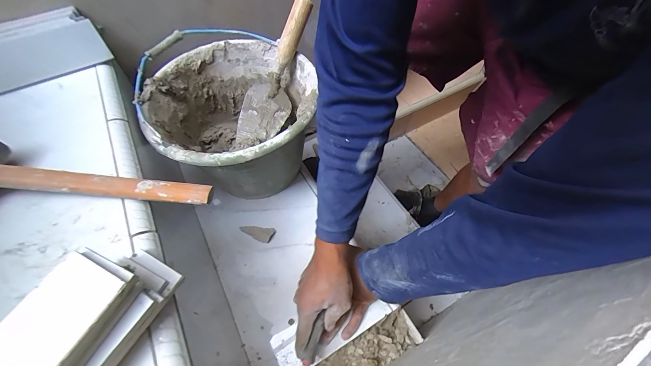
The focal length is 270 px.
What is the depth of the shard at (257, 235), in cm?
54.8
